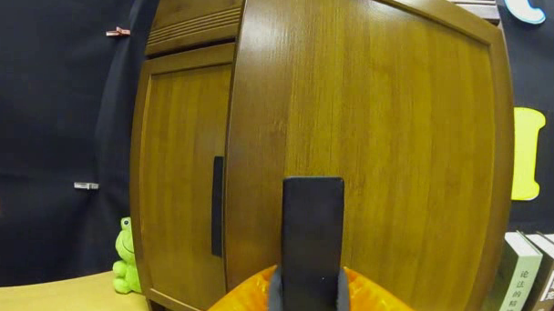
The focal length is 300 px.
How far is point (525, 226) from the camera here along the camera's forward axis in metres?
0.607

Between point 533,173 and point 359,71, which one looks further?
point 533,173

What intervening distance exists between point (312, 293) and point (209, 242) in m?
0.311

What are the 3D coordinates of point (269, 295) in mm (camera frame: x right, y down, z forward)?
(-5, 67, 110)

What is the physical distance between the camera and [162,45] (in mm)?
445

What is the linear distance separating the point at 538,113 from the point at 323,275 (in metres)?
0.876

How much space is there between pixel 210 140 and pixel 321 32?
27.0cm

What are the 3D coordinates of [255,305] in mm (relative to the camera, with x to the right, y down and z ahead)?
(-10, 67, 102)

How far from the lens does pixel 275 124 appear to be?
164mm

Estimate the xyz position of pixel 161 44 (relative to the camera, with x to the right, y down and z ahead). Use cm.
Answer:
(-20.5, -21.4, 44.6)

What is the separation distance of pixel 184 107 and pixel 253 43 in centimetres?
29.3

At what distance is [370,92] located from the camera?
0.180 m

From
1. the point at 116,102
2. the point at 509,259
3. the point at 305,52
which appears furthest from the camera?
the point at 116,102

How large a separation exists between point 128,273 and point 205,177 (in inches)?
17.35

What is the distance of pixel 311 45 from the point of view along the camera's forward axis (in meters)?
0.167

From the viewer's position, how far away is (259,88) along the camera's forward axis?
0.161 meters

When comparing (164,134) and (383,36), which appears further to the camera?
(164,134)

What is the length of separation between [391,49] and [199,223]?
36.1 cm

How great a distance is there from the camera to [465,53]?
202 mm

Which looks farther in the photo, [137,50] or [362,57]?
[137,50]

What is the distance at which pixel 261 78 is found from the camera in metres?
0.161

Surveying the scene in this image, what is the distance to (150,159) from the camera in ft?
1.484

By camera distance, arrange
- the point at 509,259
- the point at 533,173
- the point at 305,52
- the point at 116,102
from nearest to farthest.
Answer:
the point at 305,52 → the point at 509,259 → the point at 533,173 → the point at 116,102
